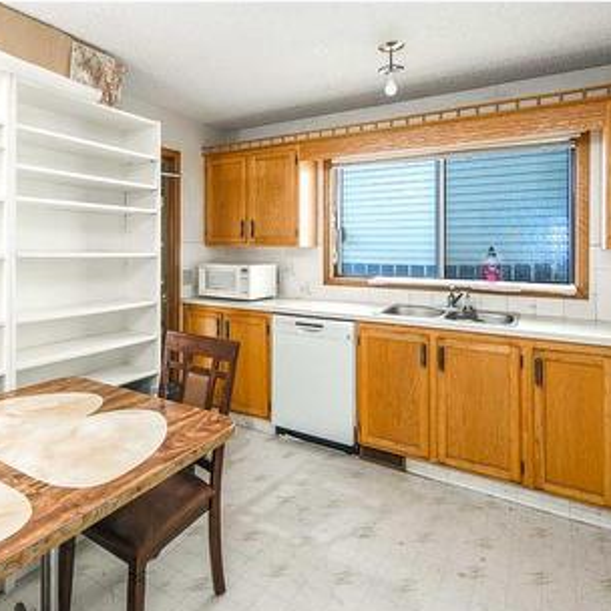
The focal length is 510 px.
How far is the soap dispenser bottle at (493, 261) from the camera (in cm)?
338.3
